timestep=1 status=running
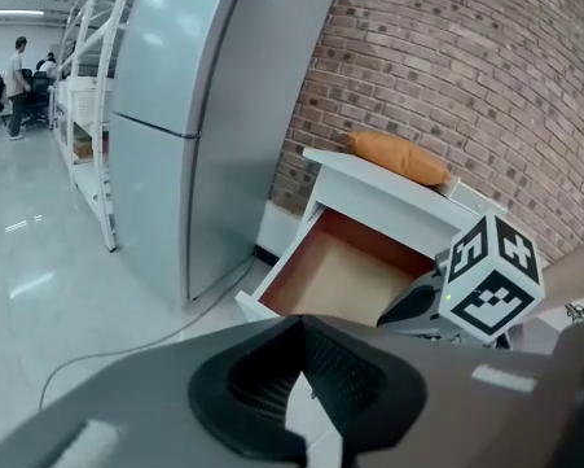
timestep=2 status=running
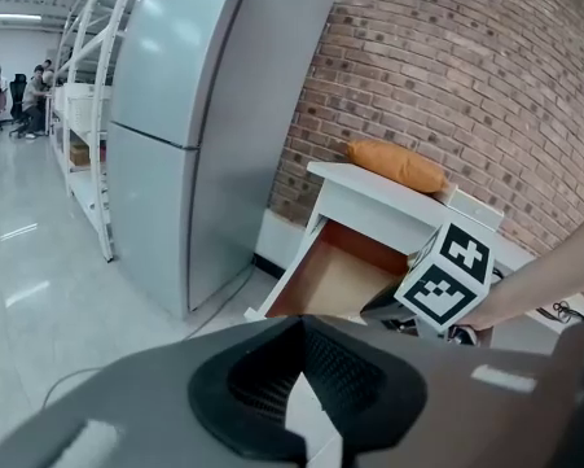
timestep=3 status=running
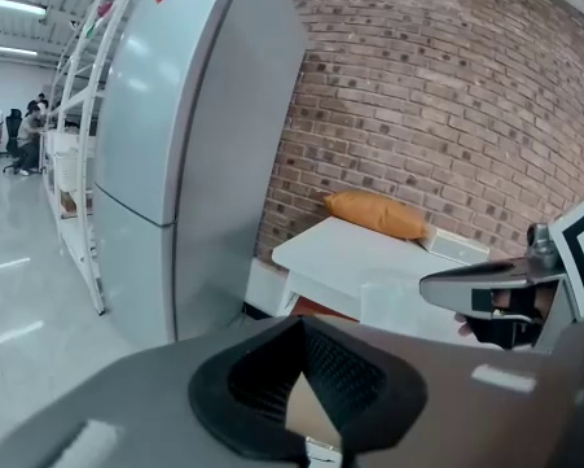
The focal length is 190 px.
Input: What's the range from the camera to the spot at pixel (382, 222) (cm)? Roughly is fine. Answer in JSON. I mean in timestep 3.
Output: {"estimate_cm": 65}
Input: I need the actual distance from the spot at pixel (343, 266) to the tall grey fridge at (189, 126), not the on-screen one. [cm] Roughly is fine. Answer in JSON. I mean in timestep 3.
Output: {"estimate_cm": 46}
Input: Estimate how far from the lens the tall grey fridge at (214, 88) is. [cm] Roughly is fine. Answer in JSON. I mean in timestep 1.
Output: {"estimate_cm": 39}
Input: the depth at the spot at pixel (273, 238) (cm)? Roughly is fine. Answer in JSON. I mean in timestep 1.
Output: {"estimate_cm": 112}
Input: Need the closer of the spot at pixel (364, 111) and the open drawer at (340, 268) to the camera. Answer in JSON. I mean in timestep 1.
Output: {"estimate": "open drawer at (340, 268)"}
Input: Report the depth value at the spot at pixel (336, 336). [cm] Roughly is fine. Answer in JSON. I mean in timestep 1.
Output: {"estimate_cm": 8}
